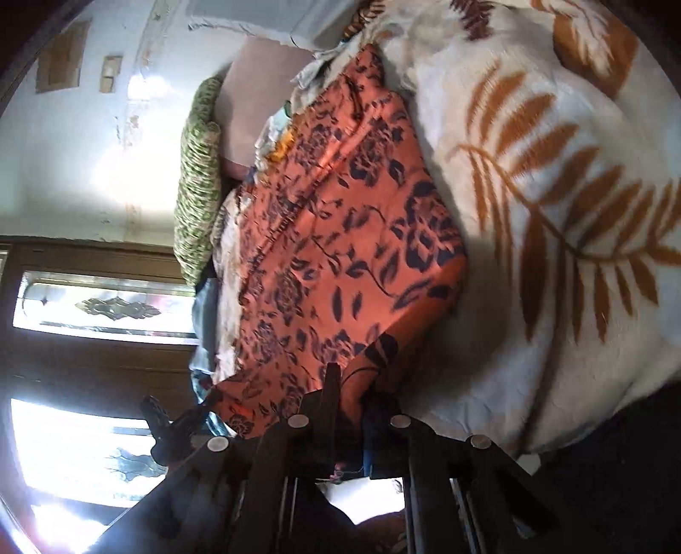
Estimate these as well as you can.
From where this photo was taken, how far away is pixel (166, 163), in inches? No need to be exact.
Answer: Maybe 35 in.
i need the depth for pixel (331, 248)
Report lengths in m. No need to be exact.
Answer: 0.27 m from the camera.
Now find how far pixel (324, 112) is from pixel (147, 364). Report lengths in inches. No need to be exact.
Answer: Around 56 in.
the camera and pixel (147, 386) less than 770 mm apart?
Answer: no
